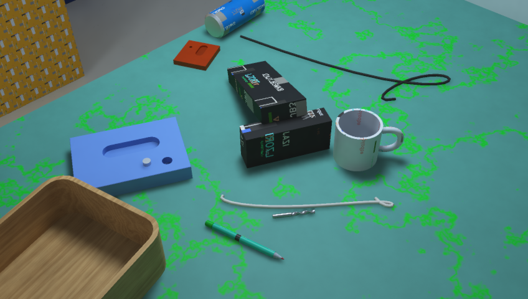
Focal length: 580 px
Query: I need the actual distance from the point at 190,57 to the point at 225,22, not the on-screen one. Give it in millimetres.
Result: 104
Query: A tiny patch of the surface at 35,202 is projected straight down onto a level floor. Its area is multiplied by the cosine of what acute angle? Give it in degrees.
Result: 90
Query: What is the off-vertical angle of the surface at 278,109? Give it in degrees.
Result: 18
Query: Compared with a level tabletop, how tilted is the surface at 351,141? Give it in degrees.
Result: 90
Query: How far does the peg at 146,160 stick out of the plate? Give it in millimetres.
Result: 7
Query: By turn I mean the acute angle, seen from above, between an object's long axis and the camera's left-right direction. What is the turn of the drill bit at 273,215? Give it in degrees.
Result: 8
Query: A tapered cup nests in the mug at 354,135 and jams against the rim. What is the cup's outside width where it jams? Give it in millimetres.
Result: 63
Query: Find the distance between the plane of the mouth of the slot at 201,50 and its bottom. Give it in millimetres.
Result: 4
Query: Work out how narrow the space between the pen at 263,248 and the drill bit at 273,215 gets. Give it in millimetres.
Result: 51
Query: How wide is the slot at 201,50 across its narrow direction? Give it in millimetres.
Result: 16
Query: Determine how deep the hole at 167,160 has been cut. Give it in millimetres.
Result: 11
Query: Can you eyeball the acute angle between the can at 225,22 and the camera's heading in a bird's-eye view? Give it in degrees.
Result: 41
